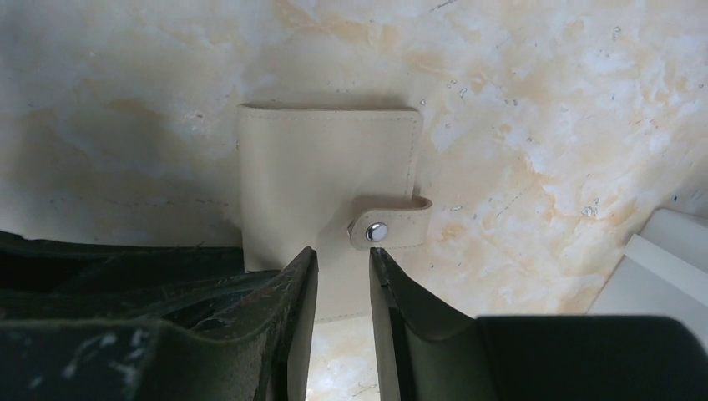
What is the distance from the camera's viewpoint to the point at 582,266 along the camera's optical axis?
23.0cm

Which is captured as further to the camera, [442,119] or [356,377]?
[356,377]

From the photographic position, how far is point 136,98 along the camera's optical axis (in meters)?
0.135

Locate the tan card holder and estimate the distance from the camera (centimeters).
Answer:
[326, 180], 15.0 centimeters

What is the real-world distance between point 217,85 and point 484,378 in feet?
0.451

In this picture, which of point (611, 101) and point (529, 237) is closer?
point (611, 101)

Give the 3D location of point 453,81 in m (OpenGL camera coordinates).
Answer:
(0.044, 0.054, -0.159)

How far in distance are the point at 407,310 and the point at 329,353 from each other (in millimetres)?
152

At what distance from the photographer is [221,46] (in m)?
0.134

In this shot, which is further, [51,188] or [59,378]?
[51,188]

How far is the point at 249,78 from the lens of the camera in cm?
14.1

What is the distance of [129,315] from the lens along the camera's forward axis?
0.097 m

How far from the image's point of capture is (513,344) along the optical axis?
33 millimetres

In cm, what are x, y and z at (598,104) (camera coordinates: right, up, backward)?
(12.3, 4.9, -18.0)

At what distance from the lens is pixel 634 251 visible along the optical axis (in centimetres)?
22.0

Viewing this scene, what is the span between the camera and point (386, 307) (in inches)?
3.69

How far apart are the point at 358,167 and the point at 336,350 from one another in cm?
12.1

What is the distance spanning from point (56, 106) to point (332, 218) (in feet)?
0.367
